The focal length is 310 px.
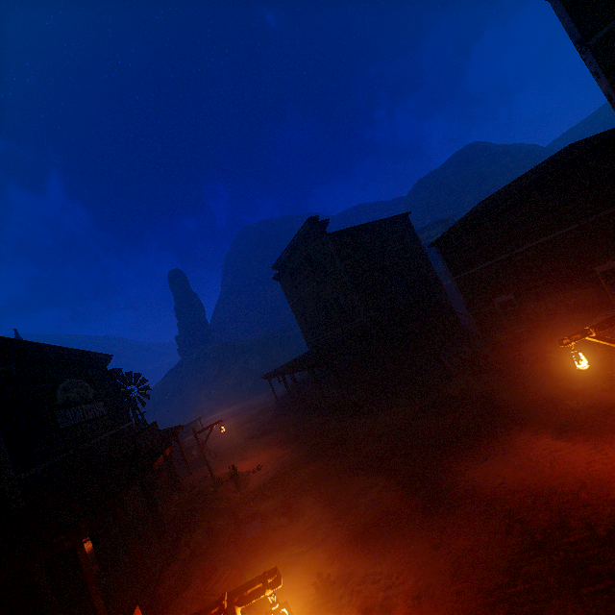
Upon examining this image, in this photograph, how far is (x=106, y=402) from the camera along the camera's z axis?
14.9m

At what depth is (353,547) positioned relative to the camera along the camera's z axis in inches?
307

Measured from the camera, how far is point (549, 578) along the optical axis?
16.7 feet

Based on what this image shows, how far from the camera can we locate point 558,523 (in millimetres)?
6012

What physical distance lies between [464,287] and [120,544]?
1821 centimetres

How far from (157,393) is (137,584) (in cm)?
7802

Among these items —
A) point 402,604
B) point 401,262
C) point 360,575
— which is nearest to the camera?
point 402,604

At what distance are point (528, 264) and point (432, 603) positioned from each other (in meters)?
12.5

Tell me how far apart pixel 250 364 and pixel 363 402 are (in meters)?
46.6

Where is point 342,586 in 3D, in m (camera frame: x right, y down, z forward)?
(0.77, 6.13, 6.76)

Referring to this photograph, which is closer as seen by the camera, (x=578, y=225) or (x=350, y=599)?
(x=350, y=599)

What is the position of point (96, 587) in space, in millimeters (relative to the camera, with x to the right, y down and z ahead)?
(-4365, 5797, 6363)

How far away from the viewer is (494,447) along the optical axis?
30.4 ft

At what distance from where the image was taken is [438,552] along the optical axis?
6547 millimetres

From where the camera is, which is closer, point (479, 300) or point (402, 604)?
point (402, 604)

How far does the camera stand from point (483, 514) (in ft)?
23.0

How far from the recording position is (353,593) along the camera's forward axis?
6.50m

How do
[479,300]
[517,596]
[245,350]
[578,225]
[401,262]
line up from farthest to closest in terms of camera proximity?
1. [245,350]
2. [401,262]
3. [479,300]
4. [578,225]
5. [517,596]

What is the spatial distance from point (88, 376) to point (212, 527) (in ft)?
28.4

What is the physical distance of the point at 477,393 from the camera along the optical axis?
1367 cm

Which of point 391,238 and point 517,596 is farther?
point 391,238

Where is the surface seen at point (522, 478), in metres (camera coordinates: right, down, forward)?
(5.30, 4.21, 7.59)

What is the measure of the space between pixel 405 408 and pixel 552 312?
25.5 ft
